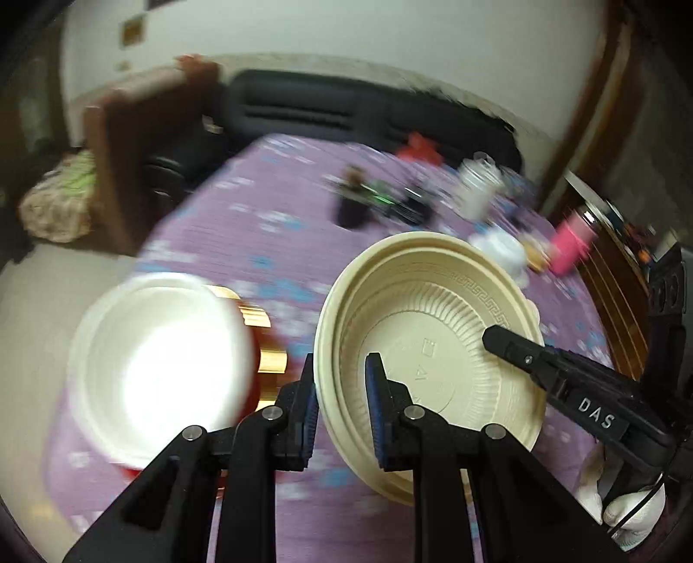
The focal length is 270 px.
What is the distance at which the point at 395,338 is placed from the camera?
163 millimetres

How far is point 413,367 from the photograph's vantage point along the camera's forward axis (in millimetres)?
159

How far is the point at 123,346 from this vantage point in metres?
0.155

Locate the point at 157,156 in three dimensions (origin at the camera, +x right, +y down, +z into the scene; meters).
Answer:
(-0.880, -0.628, 0.892)

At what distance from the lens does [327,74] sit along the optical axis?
3.902 feet

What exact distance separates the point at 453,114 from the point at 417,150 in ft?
1.629

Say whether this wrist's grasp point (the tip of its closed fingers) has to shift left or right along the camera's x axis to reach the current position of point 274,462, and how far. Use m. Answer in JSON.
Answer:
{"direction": "left", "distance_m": 0.020}

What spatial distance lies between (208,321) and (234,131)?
57.43 inches

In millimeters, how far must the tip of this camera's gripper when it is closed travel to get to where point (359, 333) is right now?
24

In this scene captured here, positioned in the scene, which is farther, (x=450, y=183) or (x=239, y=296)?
(x=450, y=183)

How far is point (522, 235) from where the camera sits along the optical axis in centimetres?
48.4

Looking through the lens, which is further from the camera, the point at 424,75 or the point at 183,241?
the point at 424,75

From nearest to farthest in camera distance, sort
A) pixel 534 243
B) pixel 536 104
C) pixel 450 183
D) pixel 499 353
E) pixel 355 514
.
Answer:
pixel 499 353, pixel 355 514, pixel 534 243, pixel 450 183, pixel 536 104

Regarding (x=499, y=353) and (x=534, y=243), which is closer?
(x=499, y=353)

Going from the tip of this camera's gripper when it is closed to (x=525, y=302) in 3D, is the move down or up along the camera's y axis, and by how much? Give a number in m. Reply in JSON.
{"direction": "up", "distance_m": 0.027}

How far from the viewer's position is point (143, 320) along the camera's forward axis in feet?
0.540

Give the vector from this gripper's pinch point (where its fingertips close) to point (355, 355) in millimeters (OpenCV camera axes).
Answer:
(6, 1, 16)

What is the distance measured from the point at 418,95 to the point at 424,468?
1627 mm

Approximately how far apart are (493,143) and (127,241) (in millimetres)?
2099

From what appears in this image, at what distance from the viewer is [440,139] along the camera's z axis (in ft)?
3.988

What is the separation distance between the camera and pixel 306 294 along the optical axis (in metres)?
0.313

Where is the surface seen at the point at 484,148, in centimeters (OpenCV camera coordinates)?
(79.6, -81.6, 121.5)

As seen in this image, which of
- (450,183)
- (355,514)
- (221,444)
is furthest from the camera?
(450,183)

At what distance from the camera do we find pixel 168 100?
83.3cm

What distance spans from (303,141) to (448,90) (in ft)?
4.059

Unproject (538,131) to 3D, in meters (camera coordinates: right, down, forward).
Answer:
(1.287, -1.069, 1.187)

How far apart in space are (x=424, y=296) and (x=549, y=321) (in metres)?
0.372
